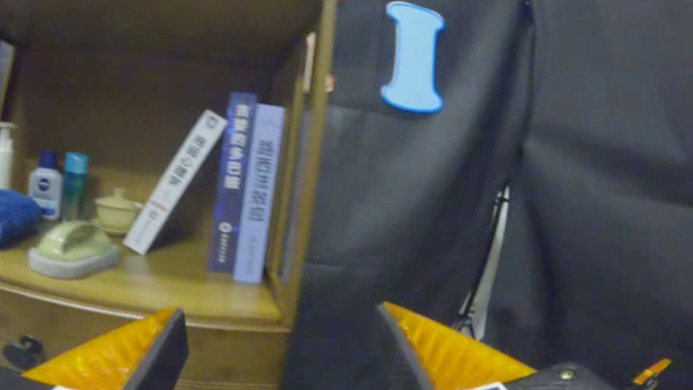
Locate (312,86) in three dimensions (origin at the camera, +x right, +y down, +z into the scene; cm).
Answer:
(-3.1, -12.0, 34.7)

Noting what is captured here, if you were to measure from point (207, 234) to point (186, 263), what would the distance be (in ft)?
0.563

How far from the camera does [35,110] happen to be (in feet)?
1.679

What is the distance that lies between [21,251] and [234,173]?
323mm

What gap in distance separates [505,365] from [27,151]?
0.792 meters

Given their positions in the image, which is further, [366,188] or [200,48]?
[366,188]

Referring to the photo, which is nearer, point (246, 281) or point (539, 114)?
point (246, 281)

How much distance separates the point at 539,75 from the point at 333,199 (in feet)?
2.261

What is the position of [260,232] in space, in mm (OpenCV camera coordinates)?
(-106, 54, 452)

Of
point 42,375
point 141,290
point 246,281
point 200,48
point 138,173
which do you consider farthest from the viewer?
point 138,173

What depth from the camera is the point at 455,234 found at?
0.927 metres

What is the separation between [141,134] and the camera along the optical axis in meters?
0.605

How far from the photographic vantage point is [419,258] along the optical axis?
89.1 cm

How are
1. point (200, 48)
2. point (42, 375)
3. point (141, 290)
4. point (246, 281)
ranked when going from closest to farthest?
1. point (42, 375)
2. point (141, 290)
3. point (246, 281)
4. point (200, 48)

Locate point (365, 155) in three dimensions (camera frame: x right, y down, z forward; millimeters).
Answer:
(43, -97, 796)

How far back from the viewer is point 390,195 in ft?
2.659

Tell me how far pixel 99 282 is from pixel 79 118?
1.367 feet

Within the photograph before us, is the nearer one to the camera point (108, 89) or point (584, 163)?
point (108, 89)

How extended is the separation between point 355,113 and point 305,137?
0.418 metres

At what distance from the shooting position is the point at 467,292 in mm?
1010

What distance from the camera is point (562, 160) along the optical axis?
0.811 meters

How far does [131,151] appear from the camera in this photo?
0.602m

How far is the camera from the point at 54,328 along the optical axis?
0.267m
